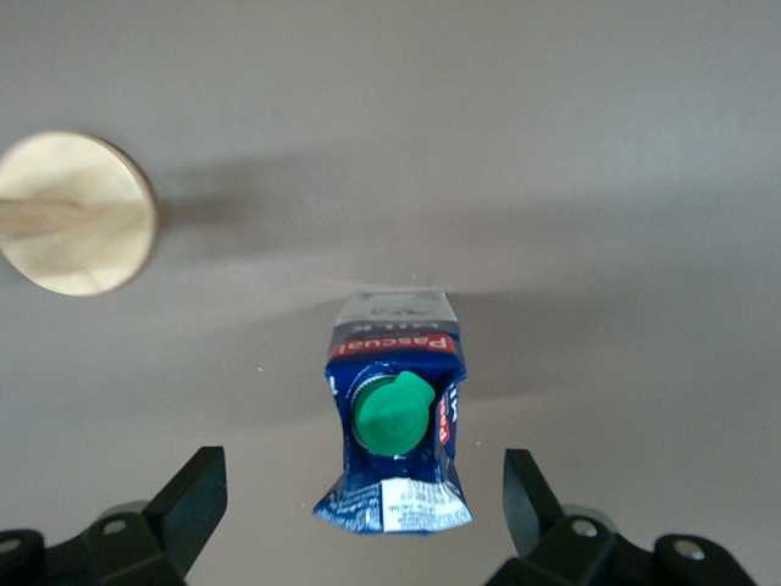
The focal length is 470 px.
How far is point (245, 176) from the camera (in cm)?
35.9
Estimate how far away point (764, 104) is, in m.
0.35
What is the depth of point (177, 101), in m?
0.35
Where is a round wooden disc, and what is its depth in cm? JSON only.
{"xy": [88, 250], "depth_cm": 35.8}
